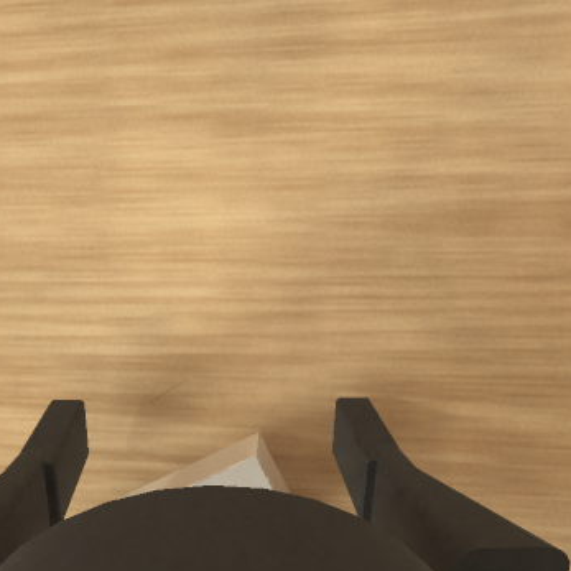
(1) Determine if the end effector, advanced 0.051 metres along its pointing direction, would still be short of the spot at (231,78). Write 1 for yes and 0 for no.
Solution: 0
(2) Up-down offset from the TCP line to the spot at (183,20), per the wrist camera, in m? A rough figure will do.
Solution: Approximately 0.11 metres up.
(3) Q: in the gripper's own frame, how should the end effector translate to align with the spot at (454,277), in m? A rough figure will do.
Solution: Shift 0.07 metres to the right and 0.04 metres up.
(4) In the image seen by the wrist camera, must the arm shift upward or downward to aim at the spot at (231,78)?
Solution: Looks like up.
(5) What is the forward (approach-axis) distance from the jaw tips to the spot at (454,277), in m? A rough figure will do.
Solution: 0.01 metres along the approach axis.
